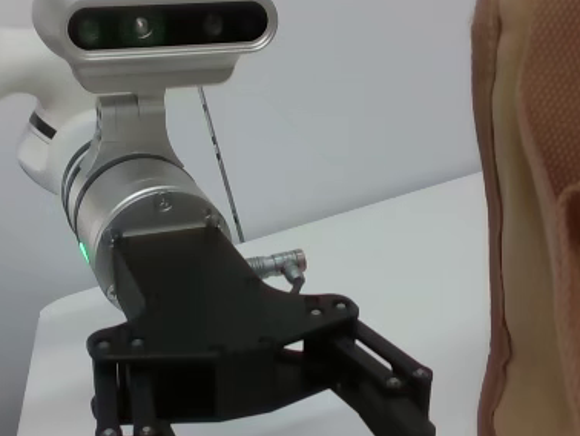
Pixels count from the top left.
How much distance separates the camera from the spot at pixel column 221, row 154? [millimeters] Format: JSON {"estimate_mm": 836}
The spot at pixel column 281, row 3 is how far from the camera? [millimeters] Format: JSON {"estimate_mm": 815}
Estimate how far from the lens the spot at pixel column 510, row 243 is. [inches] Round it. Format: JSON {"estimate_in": 12}
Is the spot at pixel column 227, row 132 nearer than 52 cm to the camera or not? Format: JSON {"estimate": false}
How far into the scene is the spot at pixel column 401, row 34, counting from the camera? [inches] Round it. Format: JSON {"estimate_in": 33}
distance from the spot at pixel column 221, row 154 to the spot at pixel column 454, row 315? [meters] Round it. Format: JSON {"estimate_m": 0.33}
